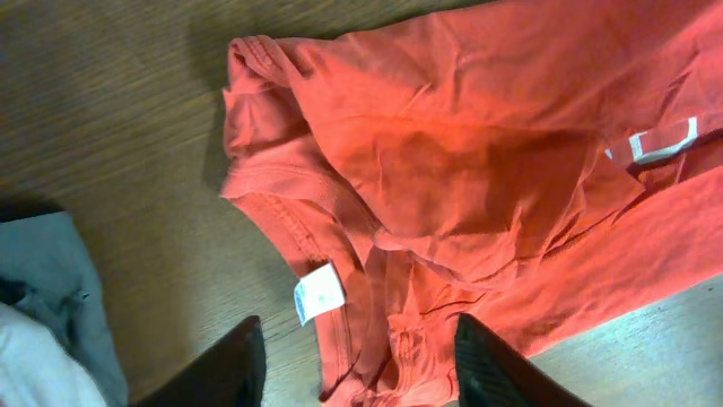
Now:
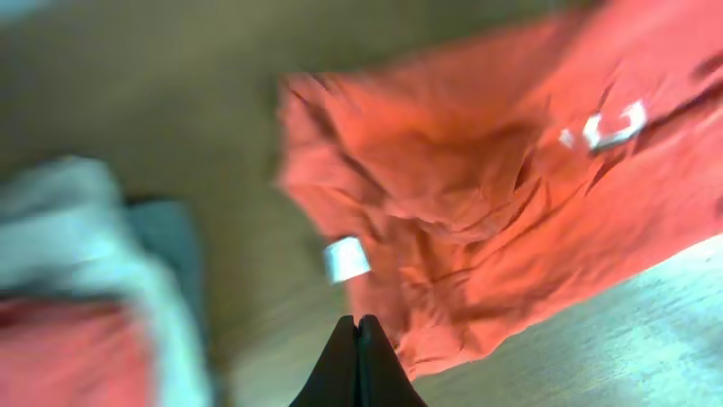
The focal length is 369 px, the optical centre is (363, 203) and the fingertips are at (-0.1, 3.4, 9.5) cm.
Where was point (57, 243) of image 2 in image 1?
out of view
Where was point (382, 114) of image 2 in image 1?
[379, 108]
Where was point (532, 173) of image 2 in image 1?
[574, 208]
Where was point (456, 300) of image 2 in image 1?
[447, 334]
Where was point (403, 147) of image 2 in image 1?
[407, 159]
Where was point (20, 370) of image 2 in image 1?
out of view
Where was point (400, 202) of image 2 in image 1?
[398, 238]
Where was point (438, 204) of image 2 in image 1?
[452, 246]
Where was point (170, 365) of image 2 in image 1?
out of view
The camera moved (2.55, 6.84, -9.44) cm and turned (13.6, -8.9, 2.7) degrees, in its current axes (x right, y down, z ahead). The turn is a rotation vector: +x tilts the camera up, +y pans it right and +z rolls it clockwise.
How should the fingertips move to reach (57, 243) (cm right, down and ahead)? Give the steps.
In image 1: out of view, so can't triangulate
Depth by eye: about 24.5 cm
Right of the camera: about -20.7 cm
Down from the camera: about 2.7 cm
Offset = (right, down, depth) - fingertips = (-20.7, 2.7, 24.5) - (-0.1, 3.4, 9.5) = (-20.6, -0.7, 15.0) cm
Would closing now pinch that exact spot? no
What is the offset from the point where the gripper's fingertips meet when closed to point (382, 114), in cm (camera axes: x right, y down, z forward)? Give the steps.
In image 1: (379, 108)
Lens distortion: small
Corrected for the turn = (379, 108) rotated by (-13.6, 8.9, -2.7) degrees = (434, 195)
Disparity in y = 195 - 114 = 81 px
Pixels from centre = 195 - 203 = -8 px
Depth = (focal length * move down - pixels from centre * move ahead) / disparity = (369 * 6.84 - (-8) * (-9.44)) / 81 = (2523.96 - 75.52) / 81 = 2448.44 / 81 = 30.2 cm
Right of the camera = (x - centre x) * depth / focal length = (382 - 363) * 30.2 / 369 = 1.6 cm
Down from the camera = (y - centre y) * depth / focal length = (114 - 203) * 30.2 / 369 = -7.3 cm
Offset = (right, down, depth) - fingertips = (1.6, -7.3, 30.2) - (-0.1, 3.4, 9.5) = (1.7, -10.7, 20.7) cm
Would closing now pinch that exact spot? no
